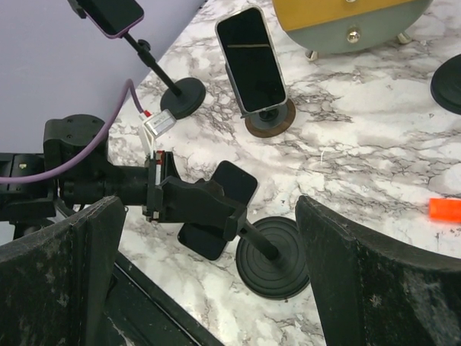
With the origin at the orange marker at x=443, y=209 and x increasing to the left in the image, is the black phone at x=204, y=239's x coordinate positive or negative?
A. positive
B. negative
A. positive
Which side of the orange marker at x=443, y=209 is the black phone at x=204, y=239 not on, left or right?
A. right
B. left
A. right
